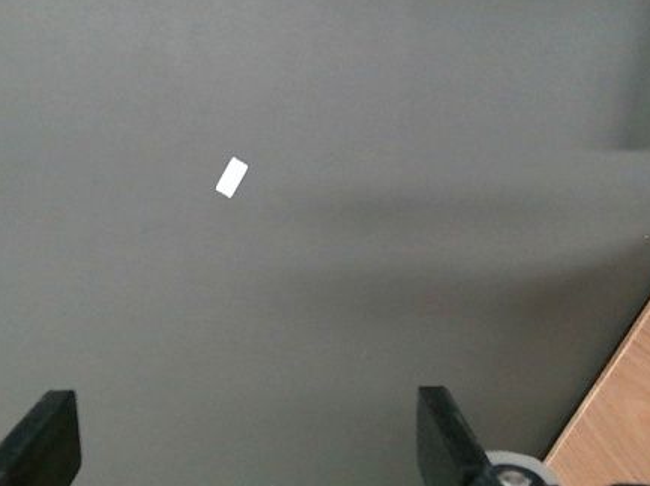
(1) From this vantage point, how far off is the point at (590, 71), in inches?
Solution: From the viewpoint of this photo, the point at (590, 71) is 21.6 inches away.
(2) Distance of the point at (637, 36) from the lens, in inches?
Solution: The distance from the camera to the point at (637, 36) is 21.3 inches.
(3) Please tell me the depth of the point at (207, 36) as seen from the camera. Give it in inches.
Solution: The image puts the point at (207, 36) at a depth of 20.4 inches.
(4) Now find how far the point at (207, 36) is from the point at (590, 71). Give it in inches.
Solution: The direct distance between the point at (590, 71) and the point at (207, 36) works out to 14.1 inches.
(5) I want to know how far the point at (452, 81) is from the point at (254, 452). Give it in inches.
Solution: Going straight from the point at (452, 81) to the point at (254, 452) covers 17.8 inches.
(6) Pick the nearer of the point at (254, 452) and the point at (27, 201).
Solution: Measured from the camera, the closer of the point at (254, 452) and the point at (27, 201) is the point at (27, 201).
(7) Tell me the distance from the viewpoint to the point at (318, 201). Give it in inches.
Solution: From the lens, the point at (318, 201) is about 22.7 inches away.
